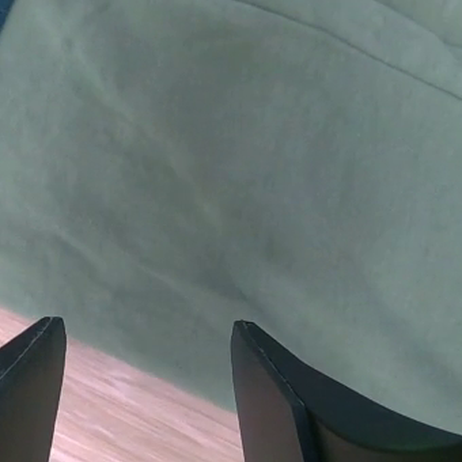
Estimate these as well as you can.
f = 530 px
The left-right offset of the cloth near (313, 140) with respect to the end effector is 5 cm right.
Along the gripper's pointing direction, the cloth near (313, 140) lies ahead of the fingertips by 6 cm.
